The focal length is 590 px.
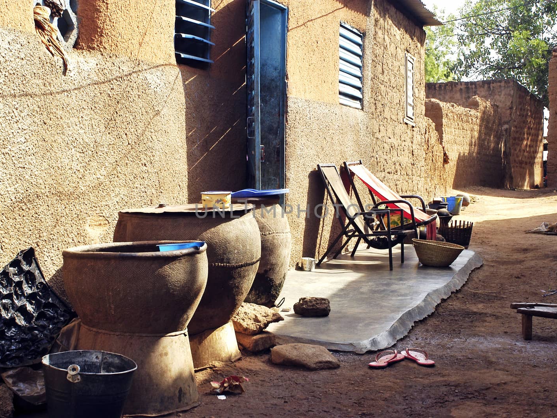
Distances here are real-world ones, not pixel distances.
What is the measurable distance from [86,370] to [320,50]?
4.54 m

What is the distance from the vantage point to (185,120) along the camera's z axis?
4429 mm

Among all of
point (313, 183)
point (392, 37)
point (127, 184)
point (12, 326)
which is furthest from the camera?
point (392, 37)

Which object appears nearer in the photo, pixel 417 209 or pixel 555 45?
pixel 417 209

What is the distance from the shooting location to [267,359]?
335 centimetres

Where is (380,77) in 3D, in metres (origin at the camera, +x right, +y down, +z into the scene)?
(1.34, -1.72, 7.70)

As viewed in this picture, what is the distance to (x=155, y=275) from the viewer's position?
254cm

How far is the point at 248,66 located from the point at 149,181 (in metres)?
1.51

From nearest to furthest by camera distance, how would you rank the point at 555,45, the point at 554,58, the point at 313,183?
the point at 313,183, the point at 554,58, the point at 555,45

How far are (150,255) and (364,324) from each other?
1781 millimetres

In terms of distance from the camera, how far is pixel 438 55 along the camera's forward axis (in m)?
32.1

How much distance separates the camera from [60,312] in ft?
10.1

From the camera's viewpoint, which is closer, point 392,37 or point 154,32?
point 154,32

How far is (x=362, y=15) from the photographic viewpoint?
23.2 ft

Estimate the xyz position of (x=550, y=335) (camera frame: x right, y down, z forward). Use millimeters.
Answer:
(1808, 837, 3895)

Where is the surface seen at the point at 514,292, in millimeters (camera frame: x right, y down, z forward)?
(2141, 762, 5339)

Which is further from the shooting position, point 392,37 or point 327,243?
point 392,37

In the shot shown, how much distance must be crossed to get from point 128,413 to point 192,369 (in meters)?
0.35

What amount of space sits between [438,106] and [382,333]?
11861mm

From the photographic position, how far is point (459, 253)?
587 centimetres

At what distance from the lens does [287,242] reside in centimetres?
402

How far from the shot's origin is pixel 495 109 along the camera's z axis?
687 inches

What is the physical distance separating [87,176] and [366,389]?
2.03 metres
